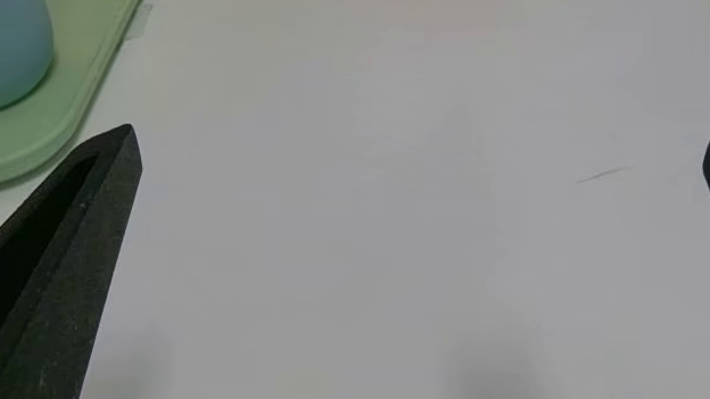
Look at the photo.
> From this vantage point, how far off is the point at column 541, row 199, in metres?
Approx. 0.258 metres
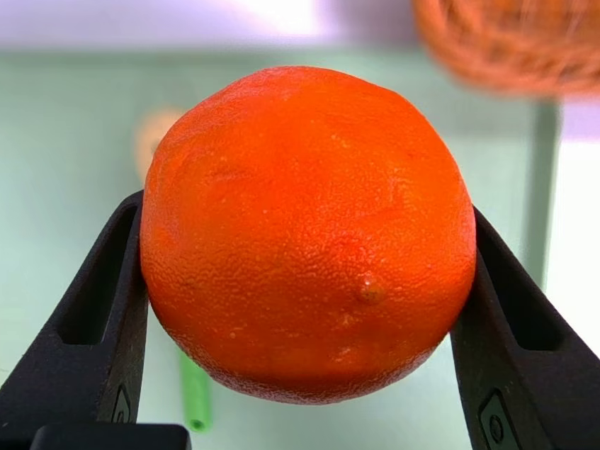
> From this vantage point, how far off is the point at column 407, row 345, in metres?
Approx. 0.079 metres
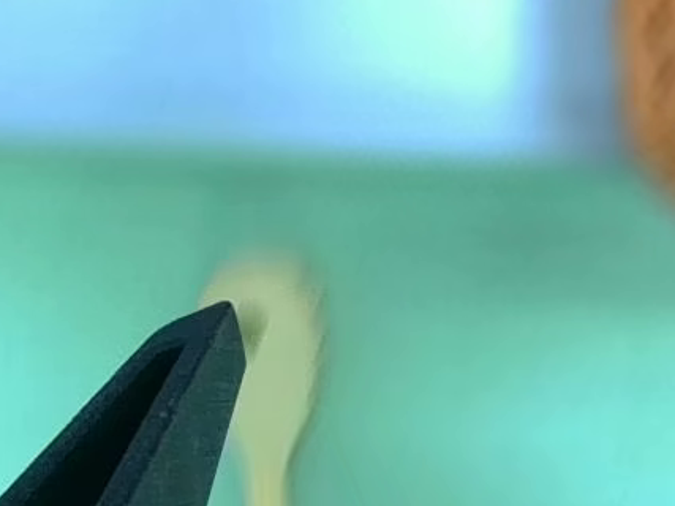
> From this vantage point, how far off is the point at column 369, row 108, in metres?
Approx. 0.324 metres
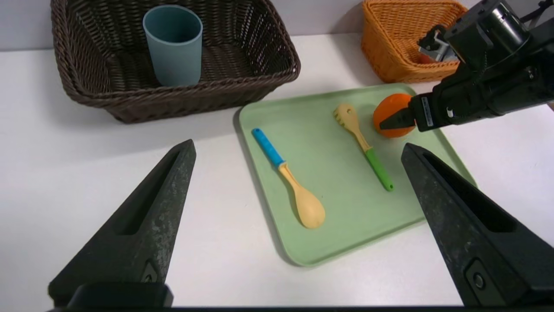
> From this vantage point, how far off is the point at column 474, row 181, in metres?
Approx. 0.506 metres
